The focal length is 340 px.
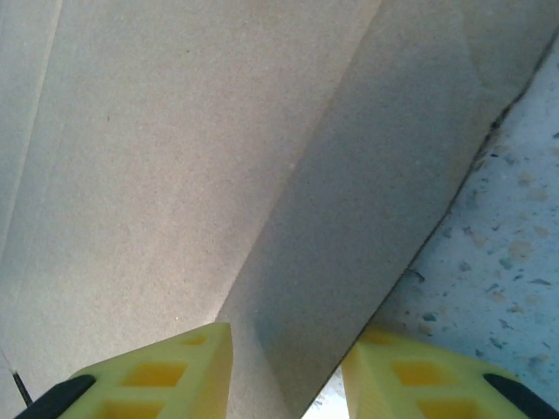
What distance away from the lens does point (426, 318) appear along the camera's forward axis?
0.09 meters

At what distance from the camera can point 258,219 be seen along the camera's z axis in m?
0.11

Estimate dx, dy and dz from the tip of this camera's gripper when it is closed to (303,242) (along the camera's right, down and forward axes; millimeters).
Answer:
(5, -26, 8)

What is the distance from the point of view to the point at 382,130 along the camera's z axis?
0.09m

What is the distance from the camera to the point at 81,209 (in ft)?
0.55

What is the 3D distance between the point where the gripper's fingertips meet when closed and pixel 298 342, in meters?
0.008

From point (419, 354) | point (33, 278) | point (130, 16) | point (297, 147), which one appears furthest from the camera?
point (33, 278)

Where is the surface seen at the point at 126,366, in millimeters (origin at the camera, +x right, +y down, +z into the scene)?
(-31, 31, 68)

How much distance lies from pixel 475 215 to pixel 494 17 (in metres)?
0.04

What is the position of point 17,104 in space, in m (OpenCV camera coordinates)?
(-0.158, -0.065, 0.204)

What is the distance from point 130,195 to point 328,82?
0.321 feet

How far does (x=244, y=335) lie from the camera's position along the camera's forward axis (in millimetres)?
113

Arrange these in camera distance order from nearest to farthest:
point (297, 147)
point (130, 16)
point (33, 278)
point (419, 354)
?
point (419, 354), point (297, 147), point (130, 16), point (33, 278)

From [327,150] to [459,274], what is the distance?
4.7 centimetres

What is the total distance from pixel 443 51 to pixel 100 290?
0.545 feet

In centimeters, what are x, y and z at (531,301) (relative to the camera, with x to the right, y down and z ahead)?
(5.4, 1.9, 7.3)

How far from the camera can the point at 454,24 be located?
79 millimetres

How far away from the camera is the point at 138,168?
0.14 m

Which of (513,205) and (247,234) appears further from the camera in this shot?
(247,234)

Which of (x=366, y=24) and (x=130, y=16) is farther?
(x=130, y=16)

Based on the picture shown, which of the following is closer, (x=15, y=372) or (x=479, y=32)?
(x=479, y=32)

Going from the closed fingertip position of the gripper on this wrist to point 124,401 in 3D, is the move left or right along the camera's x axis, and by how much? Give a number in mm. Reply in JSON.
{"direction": "left", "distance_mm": 28}

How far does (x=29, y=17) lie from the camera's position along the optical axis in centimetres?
19.2

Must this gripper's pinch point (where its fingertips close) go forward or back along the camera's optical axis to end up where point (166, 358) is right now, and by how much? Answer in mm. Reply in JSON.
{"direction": "back", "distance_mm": 22}

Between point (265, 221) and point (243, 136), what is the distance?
29 mm

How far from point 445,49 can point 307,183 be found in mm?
48

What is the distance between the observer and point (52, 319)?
7.43 inches
